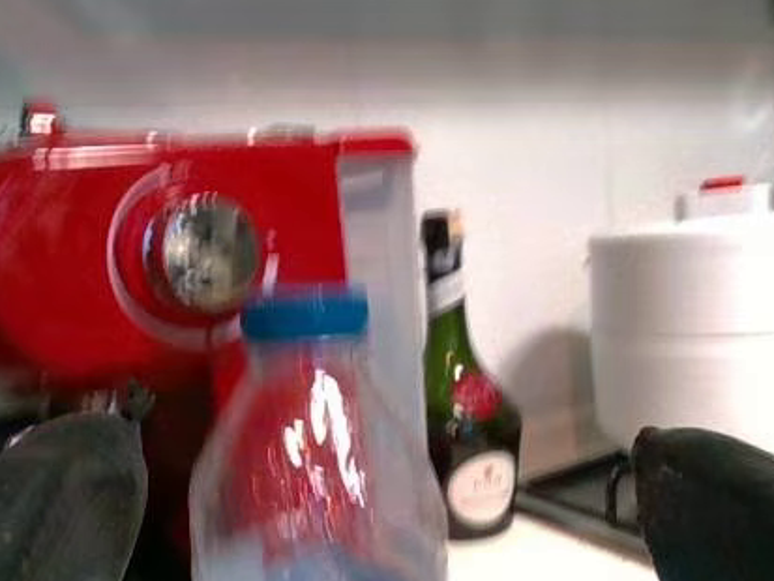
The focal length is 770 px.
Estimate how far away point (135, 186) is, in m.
0.305
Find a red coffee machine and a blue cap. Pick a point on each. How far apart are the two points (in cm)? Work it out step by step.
Red coffee machine: at (62, 261), depth: about 29.4 cm
Blue cap: at (298, 312), depth: about 16.6 cm
Difference across the image: about 10.0 cm
Depth difference = 29.4 - 16.6 = 12.8 cm
Total distance = sqrt(difference across the image^2 + depth difference^2) = sqrt(10.0^2 + 12.8^2) = 16.2 cm
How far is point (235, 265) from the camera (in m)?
0.318
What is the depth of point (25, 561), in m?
0.063
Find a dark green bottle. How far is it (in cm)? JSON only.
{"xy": [475, 424], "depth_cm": 54.2}
